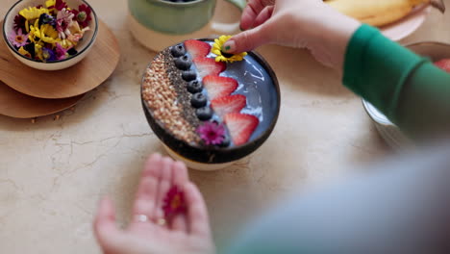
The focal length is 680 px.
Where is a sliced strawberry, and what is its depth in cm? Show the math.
Location: (228, 104)
Edges: (212, 107), (246, 100)
Apparent span = √((246 − 212)² + (107 − 100)²) = 35 px
Physical span ≈ 3.3 cm
Depth = focal length × physical span ÷ apparent span = 680 × 3.3 ÷ 35 = 64.1 cm
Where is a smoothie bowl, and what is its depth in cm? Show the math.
Location: (210, 102)
Edges: (142, 81), (275, 123)
Apparent span = √((275 − 142)² + (123 − 81)²) = 139 px
Physical span ≈ 13.2 cm
Depth = focal length × physical span ÷ apparent span = 680 × 13.2 ÷ 139 = 64.6 cm
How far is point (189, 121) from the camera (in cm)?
62.5
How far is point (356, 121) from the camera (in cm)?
75.3
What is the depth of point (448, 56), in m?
0.75
